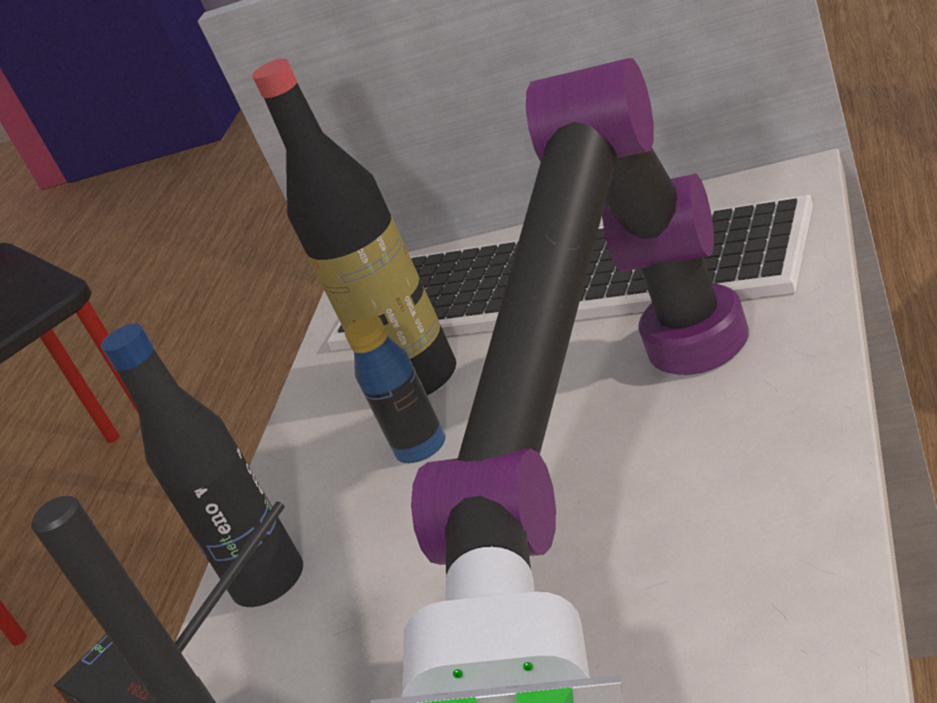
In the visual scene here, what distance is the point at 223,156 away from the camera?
12.489 ft

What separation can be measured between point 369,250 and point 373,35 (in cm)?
26.7

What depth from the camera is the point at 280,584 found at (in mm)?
1019

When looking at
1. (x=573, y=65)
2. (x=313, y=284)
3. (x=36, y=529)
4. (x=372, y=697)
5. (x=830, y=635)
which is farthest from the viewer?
(x=313, y=284)

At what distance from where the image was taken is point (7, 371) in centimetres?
318.0

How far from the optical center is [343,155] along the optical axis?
3.561ft

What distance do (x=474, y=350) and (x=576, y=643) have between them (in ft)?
1.784

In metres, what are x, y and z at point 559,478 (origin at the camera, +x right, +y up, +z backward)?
(0.067, -0.093, -1.018)

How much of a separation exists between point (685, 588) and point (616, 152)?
0.283 metres

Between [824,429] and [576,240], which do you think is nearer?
[576,240]

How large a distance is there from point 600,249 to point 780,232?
0.165 m

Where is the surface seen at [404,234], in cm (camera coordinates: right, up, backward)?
(-6.4, 11.7, -138.7)

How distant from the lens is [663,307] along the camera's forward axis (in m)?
1.049

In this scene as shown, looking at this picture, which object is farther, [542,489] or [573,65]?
[573,65]

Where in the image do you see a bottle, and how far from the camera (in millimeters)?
(351, 232), 1086 millimeters

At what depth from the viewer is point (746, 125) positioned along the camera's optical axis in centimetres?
126.1

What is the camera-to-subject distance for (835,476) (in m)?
0.916

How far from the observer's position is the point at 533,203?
34.39 inches
